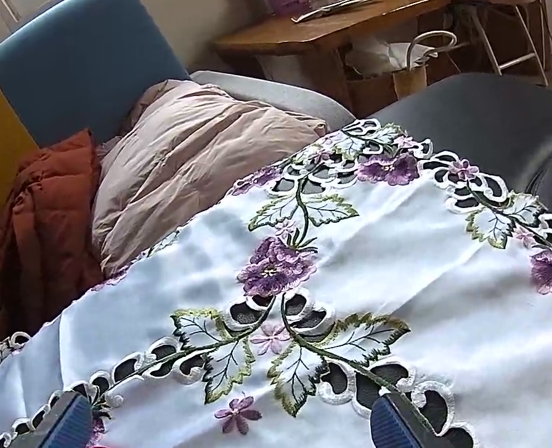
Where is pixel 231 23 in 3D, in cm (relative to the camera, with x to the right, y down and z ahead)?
(-12.5, -67.1, 112.1)

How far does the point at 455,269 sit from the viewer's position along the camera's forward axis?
24.7 cm

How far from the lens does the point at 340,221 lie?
322 mm

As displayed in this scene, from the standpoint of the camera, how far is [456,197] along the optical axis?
0.987ft

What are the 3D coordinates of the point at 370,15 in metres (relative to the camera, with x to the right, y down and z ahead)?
(0.231, -0.497, 0.776)

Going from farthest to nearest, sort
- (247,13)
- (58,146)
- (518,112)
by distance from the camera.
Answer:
(247,13) > (58,146) > (518,112)

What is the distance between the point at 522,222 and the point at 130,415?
0.340 metres

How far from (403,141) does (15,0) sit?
113.2 cm

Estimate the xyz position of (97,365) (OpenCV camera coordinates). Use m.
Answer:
(-0.154, 0.119, 0.285)

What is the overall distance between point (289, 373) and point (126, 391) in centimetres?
13.2

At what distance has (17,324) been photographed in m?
0.498

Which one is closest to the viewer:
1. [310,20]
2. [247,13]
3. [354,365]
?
[354,365]

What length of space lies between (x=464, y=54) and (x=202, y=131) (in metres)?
1.388

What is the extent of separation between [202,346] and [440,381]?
0.172 metres

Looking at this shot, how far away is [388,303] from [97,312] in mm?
272

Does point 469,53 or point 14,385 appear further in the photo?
point 469,53

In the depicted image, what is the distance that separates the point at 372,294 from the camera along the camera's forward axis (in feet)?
0.841

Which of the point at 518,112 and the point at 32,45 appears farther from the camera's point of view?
the point at 32,45

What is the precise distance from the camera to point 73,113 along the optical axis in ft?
2.416

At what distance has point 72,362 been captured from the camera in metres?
0.292

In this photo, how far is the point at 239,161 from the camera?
1.567 feet

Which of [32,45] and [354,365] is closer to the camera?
[354,365]

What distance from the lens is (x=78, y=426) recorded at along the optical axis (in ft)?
0.291
